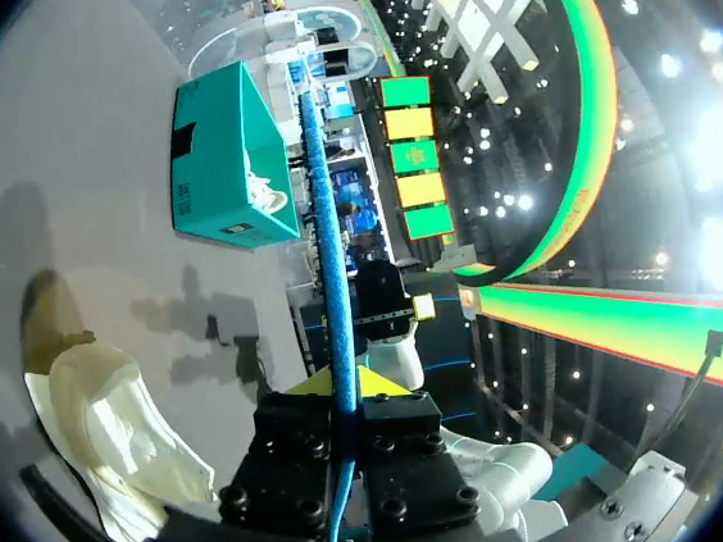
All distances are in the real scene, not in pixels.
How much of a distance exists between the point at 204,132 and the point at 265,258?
51.7 centimetres

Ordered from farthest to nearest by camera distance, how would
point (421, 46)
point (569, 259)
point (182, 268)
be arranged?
point (421, 46) > point (569, 259) > point (182, 268)

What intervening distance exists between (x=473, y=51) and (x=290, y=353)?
6.796 meters

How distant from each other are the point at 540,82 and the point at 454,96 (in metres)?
2.929

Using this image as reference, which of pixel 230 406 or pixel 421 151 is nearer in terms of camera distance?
pixel 230 406

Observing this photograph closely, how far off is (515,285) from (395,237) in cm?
347.1

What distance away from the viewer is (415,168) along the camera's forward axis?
7277 mm

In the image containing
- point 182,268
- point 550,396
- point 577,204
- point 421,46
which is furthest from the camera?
point 421,46

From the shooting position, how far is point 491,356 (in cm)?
678.6

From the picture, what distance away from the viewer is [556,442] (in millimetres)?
4210

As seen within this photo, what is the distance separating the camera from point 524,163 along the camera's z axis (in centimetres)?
463.9

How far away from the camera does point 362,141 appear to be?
675.4cm

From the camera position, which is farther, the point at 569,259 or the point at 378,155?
the point at 378,155

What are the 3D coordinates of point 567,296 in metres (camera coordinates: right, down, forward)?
(3.564, 0.455, 3.696)

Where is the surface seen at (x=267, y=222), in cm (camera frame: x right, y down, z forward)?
(-17.4, -9.0, 47.5)

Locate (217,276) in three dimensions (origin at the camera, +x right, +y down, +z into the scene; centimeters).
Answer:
(-28.4, 1.1, 48.3)

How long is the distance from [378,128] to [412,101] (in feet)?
4.358

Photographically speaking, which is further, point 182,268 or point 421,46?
point 421,46

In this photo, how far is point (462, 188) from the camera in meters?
6.885

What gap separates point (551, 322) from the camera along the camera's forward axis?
406.4 centimetres

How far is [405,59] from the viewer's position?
649.3cm

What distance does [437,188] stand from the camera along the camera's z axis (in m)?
7.448

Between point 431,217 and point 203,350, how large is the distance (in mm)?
7678
